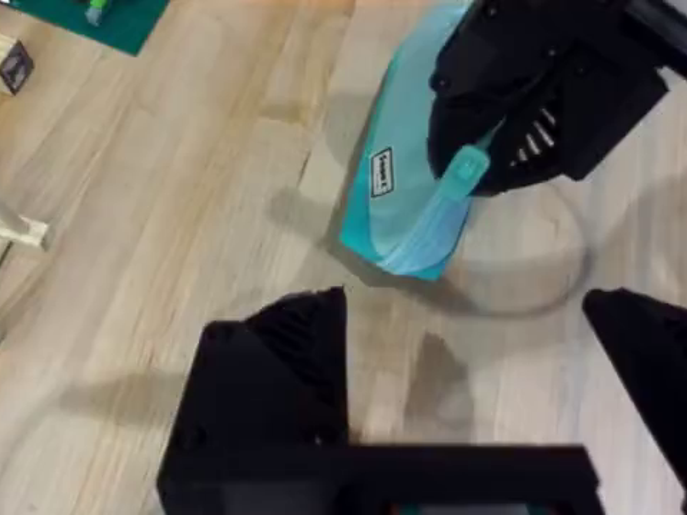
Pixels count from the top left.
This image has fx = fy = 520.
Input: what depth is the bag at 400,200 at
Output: That's 31.1 centimeters.
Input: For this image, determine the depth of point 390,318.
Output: Roughly 37.4 centimeters.
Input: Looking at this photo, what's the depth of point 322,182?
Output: Looks like 39.8 centimeters.
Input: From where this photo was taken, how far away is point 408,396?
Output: Roughly 35.9 centimeters.
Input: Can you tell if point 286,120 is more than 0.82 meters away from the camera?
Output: nope
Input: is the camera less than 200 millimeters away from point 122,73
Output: nope
